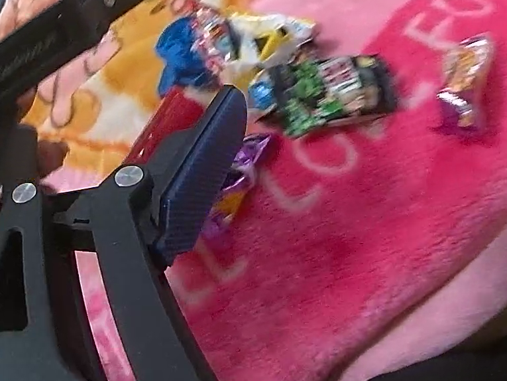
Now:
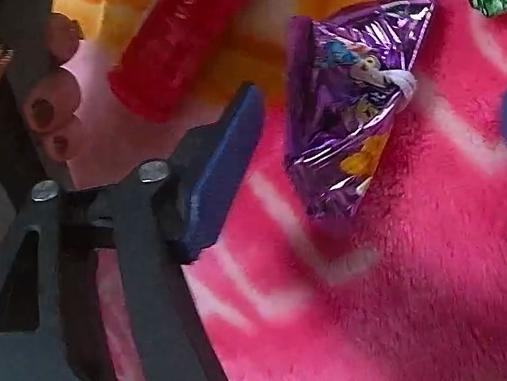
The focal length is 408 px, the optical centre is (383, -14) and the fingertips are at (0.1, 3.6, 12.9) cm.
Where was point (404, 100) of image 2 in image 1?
[247, 178]
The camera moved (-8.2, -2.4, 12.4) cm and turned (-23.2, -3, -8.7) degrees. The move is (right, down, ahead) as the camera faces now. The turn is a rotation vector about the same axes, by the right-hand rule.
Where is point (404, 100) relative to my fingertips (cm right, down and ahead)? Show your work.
Same point in image 1: (247, 178)
Lens distortion: too large to triangulate
Depth by eye ≈ 11.4 cm
Right of the camera = (x - centre x) × depth / focal length = (404 - 383) × 11.4 / 408 = 0.6 cm
Down from the camera = (y - centre y) × depth / focal length = (100 - (-14)) × 11.4 / 408 = 3.2 cm
From the fingertips = (right, down, depth) - fingertips = (0.6, 3.2, 11.4) - (0.1, 3.6, 12.9) = (0.5, -0.4, -1.5) cm
Between the fingers? yes
